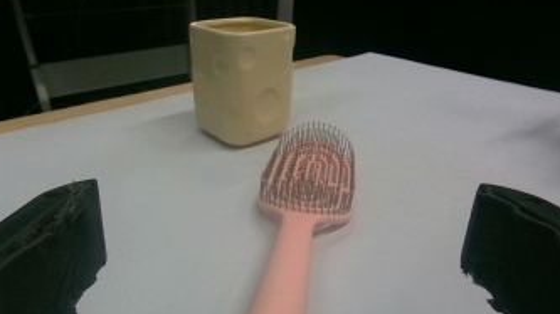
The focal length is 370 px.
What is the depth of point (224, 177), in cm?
32.0
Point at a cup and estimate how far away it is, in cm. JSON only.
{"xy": [239, 46], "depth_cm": 31.0}
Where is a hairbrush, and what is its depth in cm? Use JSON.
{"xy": [306, 188], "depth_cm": 27.6}
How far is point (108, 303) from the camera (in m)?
0.20
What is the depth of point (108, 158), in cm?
34.6
